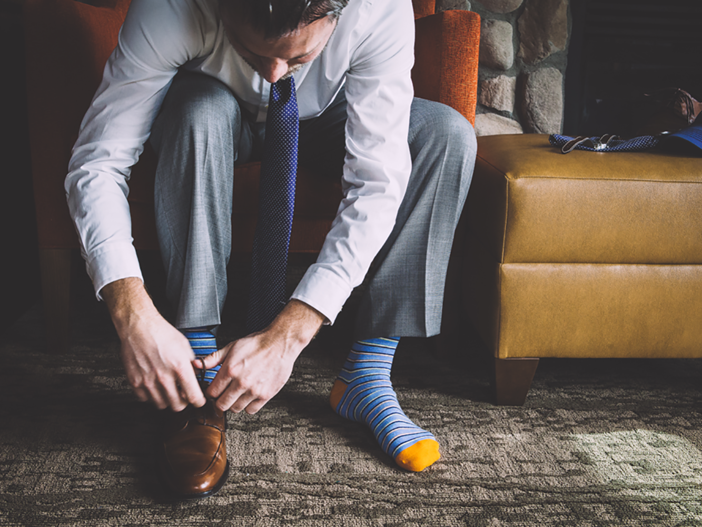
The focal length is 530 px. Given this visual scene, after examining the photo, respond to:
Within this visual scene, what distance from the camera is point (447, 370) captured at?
1071 millimetres

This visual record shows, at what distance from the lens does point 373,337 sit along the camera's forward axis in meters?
0.85

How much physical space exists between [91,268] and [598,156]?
818 mm

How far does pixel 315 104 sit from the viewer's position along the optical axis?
88cm

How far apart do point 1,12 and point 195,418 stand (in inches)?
39.0

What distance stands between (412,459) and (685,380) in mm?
667

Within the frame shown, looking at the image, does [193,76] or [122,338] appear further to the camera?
[193,76]

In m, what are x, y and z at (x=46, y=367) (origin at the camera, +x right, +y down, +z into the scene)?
(-0.58, 0.20, 0.99)

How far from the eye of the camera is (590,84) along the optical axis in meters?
1.81

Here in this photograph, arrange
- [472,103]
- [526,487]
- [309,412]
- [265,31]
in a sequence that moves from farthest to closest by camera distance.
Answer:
[472,103] → [309,412] → [526,487] → [265,31]

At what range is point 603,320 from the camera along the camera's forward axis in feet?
2.98

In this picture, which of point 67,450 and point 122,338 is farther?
point 67,450

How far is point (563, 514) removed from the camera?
0.67 m

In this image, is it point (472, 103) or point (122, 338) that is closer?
point (122, 338)

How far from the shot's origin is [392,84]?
76 cm

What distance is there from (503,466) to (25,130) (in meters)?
1.24

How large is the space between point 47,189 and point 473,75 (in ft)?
2.79

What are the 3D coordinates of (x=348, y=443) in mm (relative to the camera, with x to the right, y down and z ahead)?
(-4, 275, 801)

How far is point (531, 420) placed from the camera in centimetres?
89

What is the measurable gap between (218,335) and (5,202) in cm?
55

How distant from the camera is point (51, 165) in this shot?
949 millimetres

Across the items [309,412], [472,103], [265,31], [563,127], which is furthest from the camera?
[563,127]

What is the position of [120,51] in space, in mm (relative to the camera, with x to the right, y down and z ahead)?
(-300, -275, 676)
